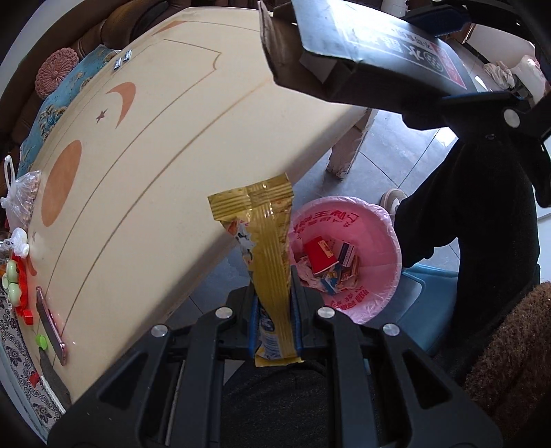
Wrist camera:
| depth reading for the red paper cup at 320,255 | 53.4 cm |
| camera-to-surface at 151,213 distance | 22.1 cm |
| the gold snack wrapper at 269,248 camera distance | 9.0 cm |
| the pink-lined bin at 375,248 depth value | 44.1 cm |
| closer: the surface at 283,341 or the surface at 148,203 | the surface at 283,341 |
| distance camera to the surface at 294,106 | 23.5 cm |
